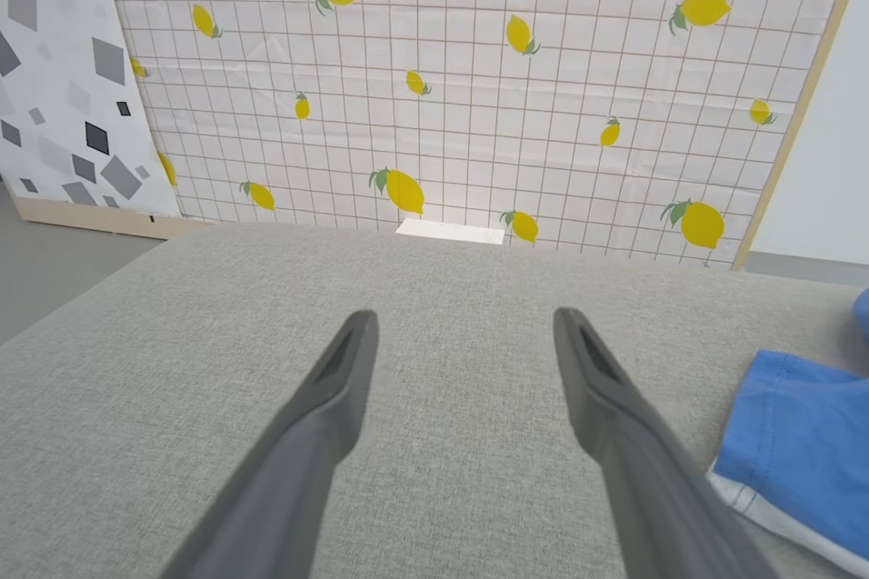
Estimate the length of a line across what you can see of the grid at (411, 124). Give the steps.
Physical size: about 128.3 cm
Edge pixels: (149, 124), (798, 124)
Apparent size = 798 - 149 = 649 px
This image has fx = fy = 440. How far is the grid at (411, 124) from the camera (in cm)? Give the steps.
Depth = focal length * physical size / apparent size = 440 * 128.3 / 649 = 87.0 cm
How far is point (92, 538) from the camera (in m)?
0.182
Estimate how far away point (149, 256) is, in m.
0.414
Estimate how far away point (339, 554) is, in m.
0.178
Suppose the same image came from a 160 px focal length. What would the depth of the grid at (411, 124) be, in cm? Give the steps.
Depth = focal length * physical size / apparent size = 160 * 128.3 / 649 = 31.6 cm
